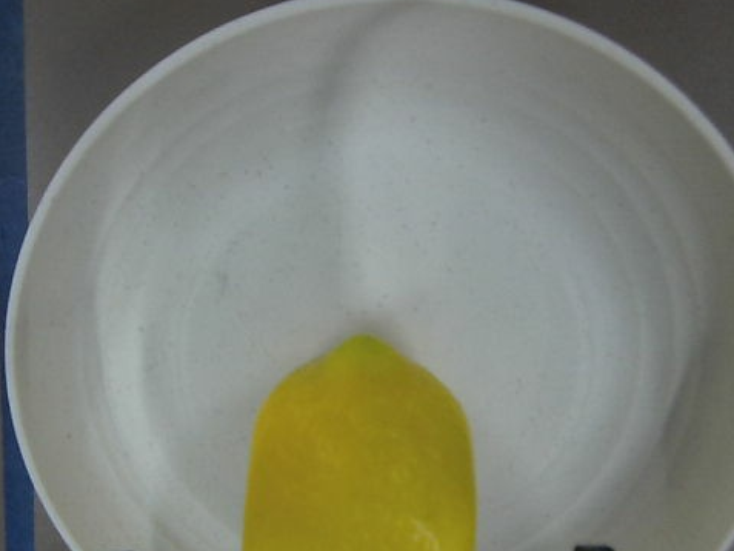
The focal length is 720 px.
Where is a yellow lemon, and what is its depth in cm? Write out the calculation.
Pixel: (360, 493)
Edges: (247, 499), (474, 513)
Size in the image = sqrt((474 - 247)**2 + (513 - 499)**2) = 227 px
Physical size ~ 5.3 cm
Distance from the camera = focal length * physical size / size in the image = 720 * 5.3 / 227 = 16.8 cm
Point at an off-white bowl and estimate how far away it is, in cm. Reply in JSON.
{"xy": [445, 173], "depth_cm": 18.5}
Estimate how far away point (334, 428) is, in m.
0.158
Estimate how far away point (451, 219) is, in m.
0.189
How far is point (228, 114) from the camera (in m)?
0.179
